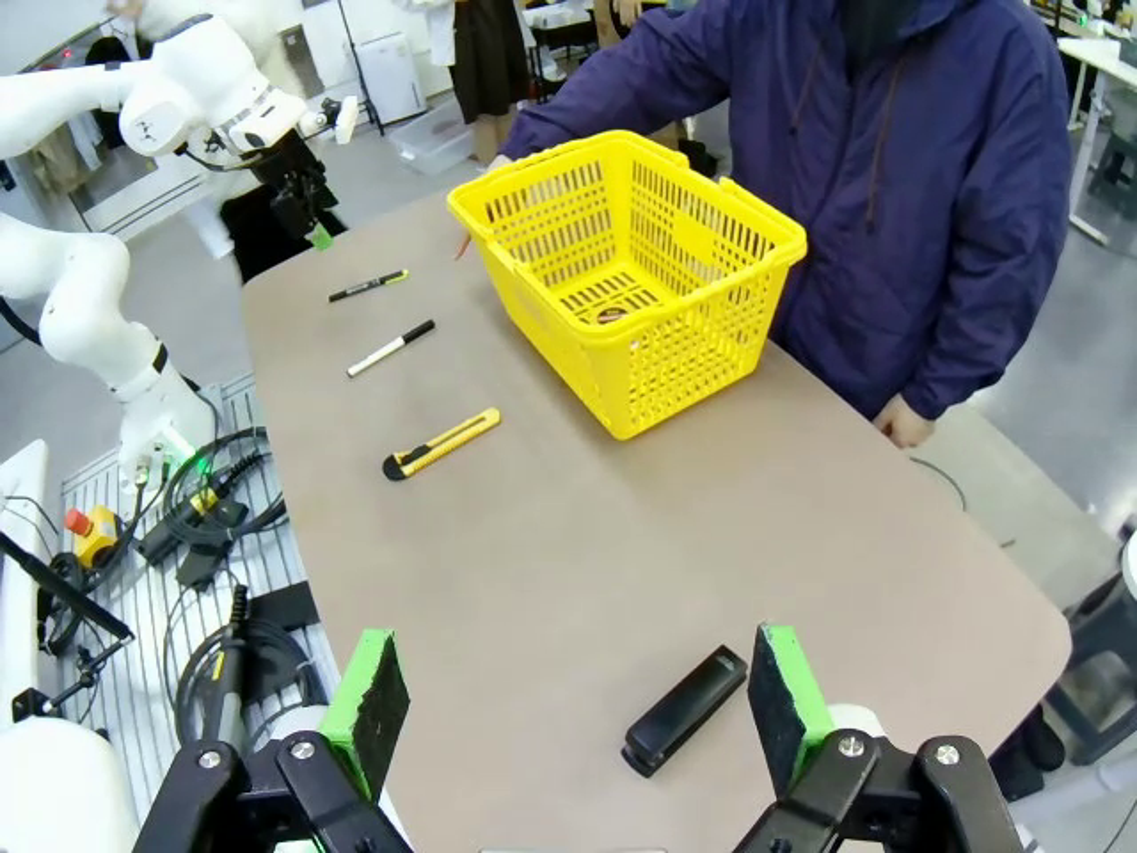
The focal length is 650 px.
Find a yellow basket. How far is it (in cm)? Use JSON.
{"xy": [622, 267], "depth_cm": 86.8}
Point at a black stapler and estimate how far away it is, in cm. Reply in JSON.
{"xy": [684, 709], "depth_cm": 45.6}
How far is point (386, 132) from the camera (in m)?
3.688
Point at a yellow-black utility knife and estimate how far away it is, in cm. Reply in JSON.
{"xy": [441, 446], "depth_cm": 70.6}
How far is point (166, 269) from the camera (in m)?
3.061
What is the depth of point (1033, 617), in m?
0.480
